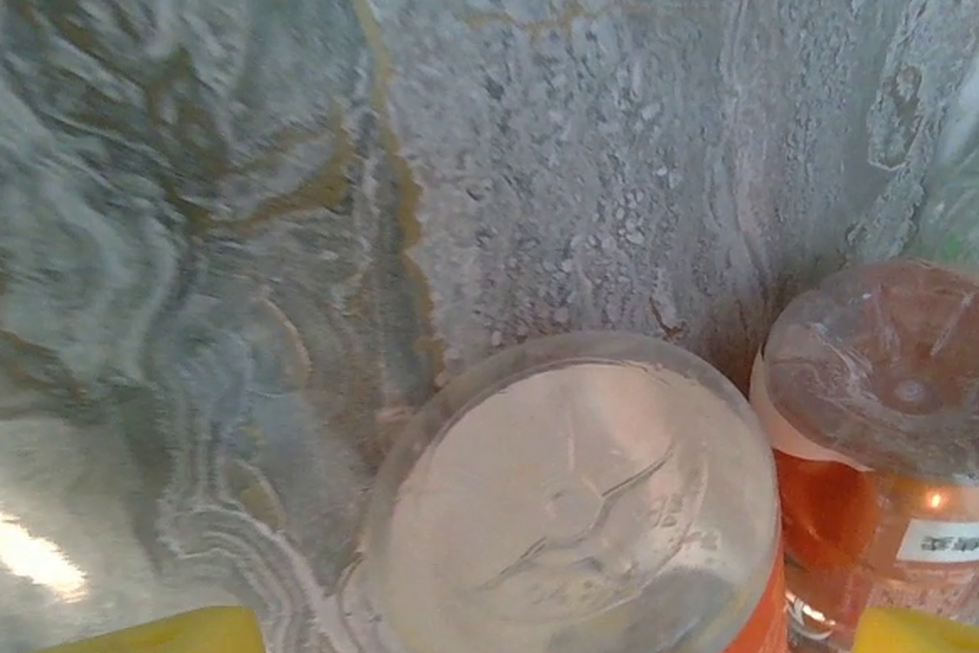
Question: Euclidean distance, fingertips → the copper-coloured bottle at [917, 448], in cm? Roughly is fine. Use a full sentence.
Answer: The gap from the gripper tips to the copper-coloured bottle at [917, 448] is around 7 cm.

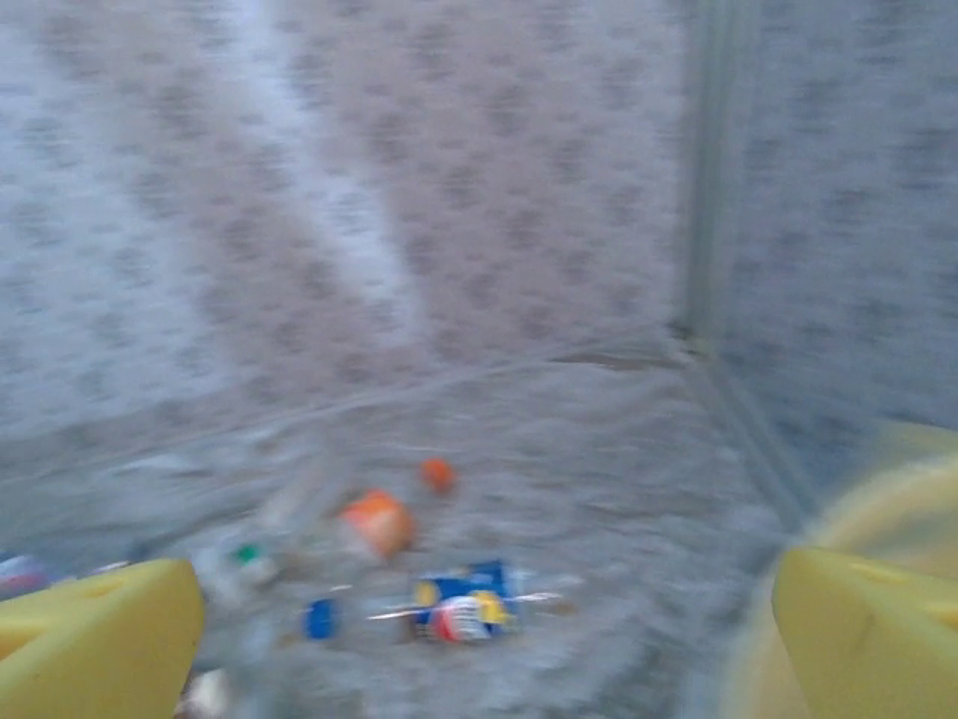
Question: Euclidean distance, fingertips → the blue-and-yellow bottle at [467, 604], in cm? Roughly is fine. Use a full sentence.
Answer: The gap from the gripper tips to the blue-and-yellow bottle at [467, 604] is around 38 cm.

